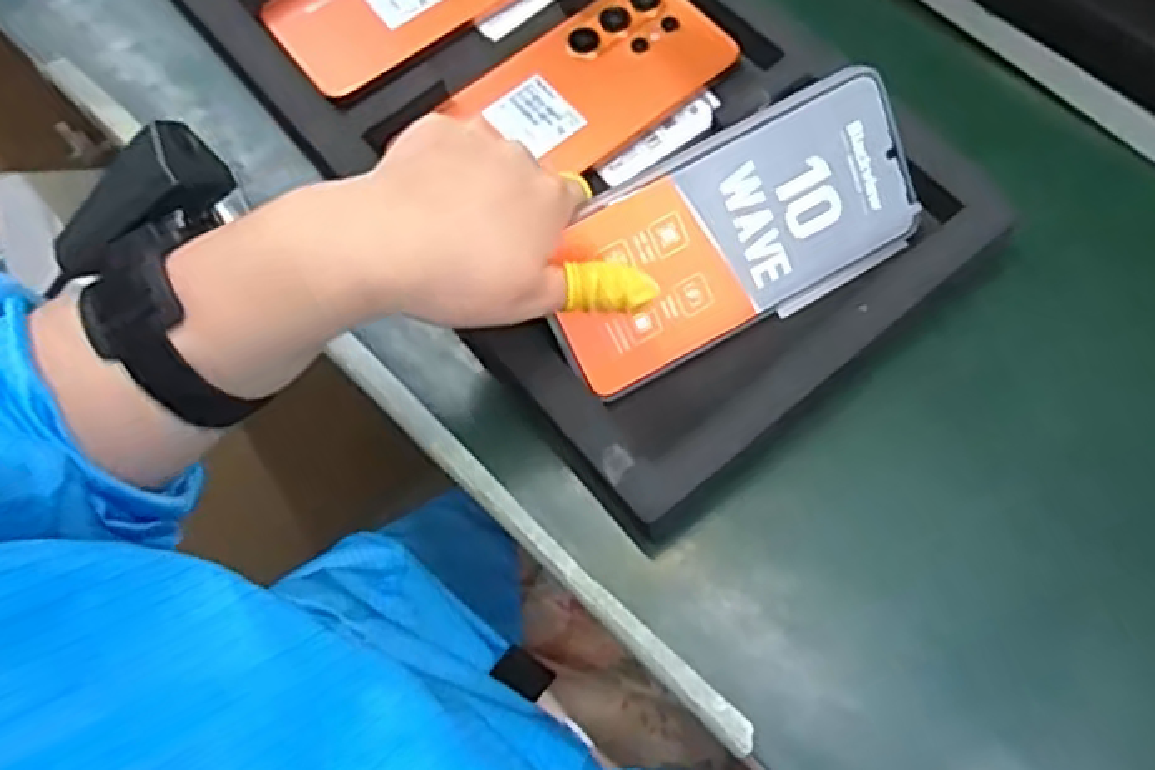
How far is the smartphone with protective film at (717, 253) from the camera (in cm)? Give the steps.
Endpoints: (555, 327), (902, 148)
True size ≈ 16.7 cm
Size in pixels = √((902 - 555)² + (327 - 148)²) = 390 px
Focal length ≈ 950 px
Depth = focal length · true size / size in pixels = 950 · 16.7 / 390 = 40.7 cm
